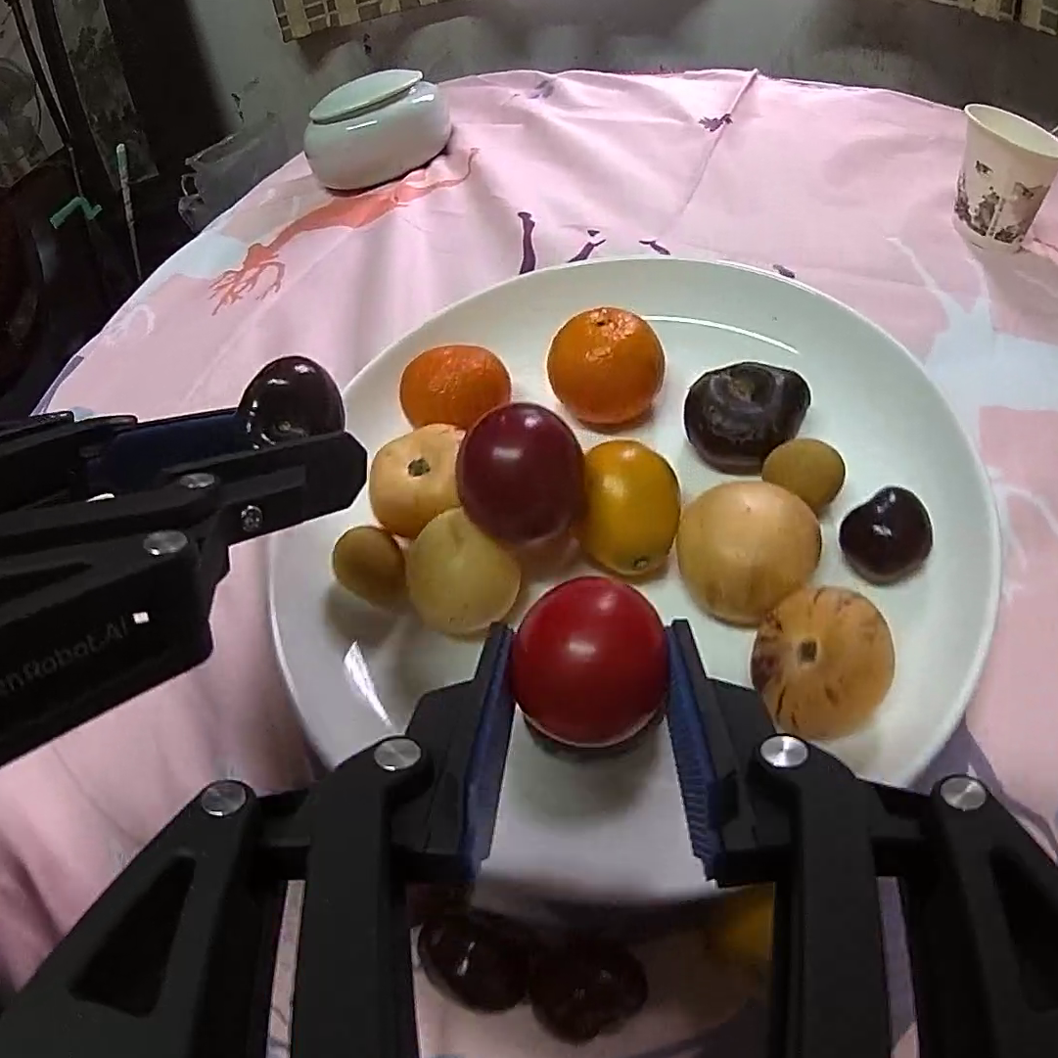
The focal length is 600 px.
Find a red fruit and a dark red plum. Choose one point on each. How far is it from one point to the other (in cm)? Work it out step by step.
Red fruit: pixel (589, 659), depth ≈ 10.5 cm
Dark red plum: pixel (521, 473), depth ≈ 16.7 cm
Gap in the image plane ≈ 4.0 cm
Depth gap = 16.7 - 10.5 = 6.2 cm
Straight-line distance = √(gap in the image plane² + depth gap²) = √(4.0² + 6.2²) = 7.4 cm
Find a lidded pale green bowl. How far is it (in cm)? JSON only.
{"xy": [379, 125], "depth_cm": 41.8}
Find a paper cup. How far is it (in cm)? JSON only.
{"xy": [1005, 177], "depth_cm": 26.1}
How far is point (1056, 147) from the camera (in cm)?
24.7
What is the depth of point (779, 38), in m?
0.786
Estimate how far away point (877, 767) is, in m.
0.137
